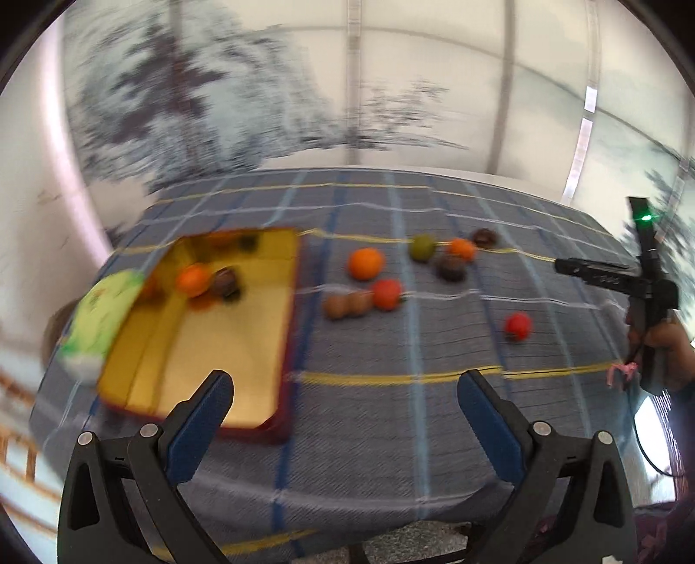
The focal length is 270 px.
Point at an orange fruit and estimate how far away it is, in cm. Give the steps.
Position in the image: (365, 263)
Edge pixels: (347, 264), (384, 264)
Span in the image = 384 − 347 = 37 px
Actual span ≈ 4.3 cm
Depth = focal length × actual span ÷ span in the image = 270 × 4.3 ÷ 37 = 31.4 cm
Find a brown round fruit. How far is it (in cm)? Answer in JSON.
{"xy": [360, 300], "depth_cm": 26.7}
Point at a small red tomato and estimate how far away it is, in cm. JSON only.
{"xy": [517, 326], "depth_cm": 23.8}
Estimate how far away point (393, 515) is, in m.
0.140
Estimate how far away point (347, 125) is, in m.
0.681
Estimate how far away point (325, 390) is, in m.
0.219
